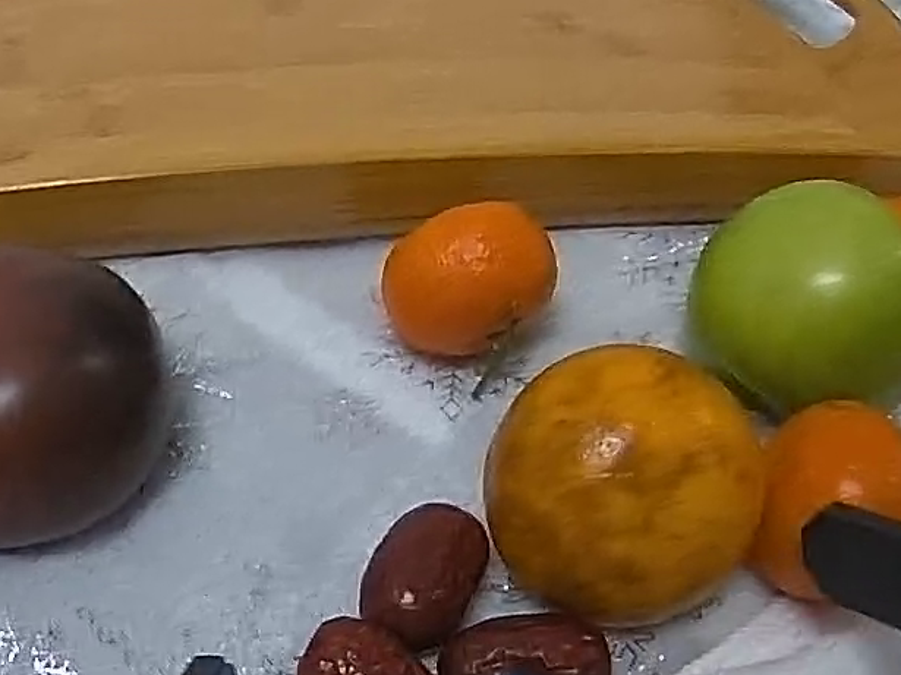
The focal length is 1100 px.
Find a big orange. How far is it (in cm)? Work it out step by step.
Position in the image: (627, 461)
Opposite edges: (573, 611), (676, 355)
Apparent span = sqrt((676 - 573)**2 + (611 - 355)**2) = 276 px
True span ~ 5.1 cm
Depth = focal length * true span / apparent span = 1100 * 5.1 / 276 = 20.3 cm
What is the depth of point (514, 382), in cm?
25.5
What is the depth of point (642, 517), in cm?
18.7
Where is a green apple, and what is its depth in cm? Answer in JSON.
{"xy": [815, 296], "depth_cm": 21.7}
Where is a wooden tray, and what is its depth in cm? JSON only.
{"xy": [245, 65], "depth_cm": 34.5}
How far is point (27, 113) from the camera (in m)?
0.317
